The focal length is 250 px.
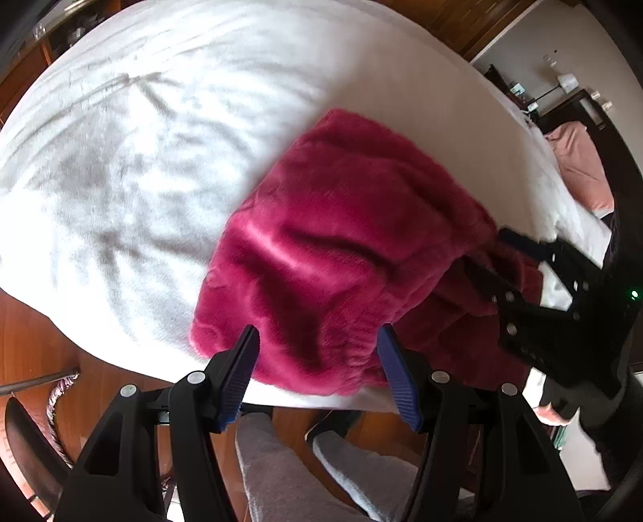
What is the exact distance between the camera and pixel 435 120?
0.32m

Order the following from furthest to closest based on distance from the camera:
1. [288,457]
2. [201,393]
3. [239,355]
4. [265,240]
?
1. [288,457]
2. [265,240]
3. [239,355]
4. [201,393]

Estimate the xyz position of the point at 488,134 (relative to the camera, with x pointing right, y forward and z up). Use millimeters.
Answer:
(341, 366, 267)

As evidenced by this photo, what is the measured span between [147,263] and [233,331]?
0.12 m

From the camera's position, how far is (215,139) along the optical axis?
23.7cm

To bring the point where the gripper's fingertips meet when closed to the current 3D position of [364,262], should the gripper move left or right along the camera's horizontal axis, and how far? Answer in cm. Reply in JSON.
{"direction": "right", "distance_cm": 2.9}

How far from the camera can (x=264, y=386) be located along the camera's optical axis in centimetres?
21.8

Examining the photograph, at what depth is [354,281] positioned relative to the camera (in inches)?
6.42

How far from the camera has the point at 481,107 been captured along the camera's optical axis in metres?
0.38

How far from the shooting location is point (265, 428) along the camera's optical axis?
1.688ft

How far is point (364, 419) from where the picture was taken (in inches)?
31.00

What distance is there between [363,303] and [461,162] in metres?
0.31

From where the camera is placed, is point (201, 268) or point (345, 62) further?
point (345, 62)

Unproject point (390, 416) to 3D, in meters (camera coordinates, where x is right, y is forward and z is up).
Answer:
(0.275, 0.823, -0.599)

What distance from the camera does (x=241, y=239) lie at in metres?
0.19

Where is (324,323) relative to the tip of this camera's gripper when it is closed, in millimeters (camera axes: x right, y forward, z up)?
(3, 45, -7)

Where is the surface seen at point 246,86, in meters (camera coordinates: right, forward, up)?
(-0.096, 0.251, 0.234)

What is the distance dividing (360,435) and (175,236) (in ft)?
3.02

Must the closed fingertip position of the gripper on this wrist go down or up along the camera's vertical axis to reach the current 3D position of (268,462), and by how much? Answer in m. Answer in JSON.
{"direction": "down", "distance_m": 0.329}

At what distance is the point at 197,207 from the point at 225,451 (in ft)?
3.00

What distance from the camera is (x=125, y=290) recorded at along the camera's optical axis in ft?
0.63

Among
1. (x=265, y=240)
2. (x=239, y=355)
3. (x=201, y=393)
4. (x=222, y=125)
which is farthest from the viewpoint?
(x=222, y=125)

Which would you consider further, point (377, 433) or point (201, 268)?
point (377, 433)

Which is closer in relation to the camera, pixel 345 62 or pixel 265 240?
pixel 265 240

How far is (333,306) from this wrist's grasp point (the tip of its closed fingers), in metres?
0.04

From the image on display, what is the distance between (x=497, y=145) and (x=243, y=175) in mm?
495

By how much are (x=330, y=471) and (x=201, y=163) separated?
0.70 meters
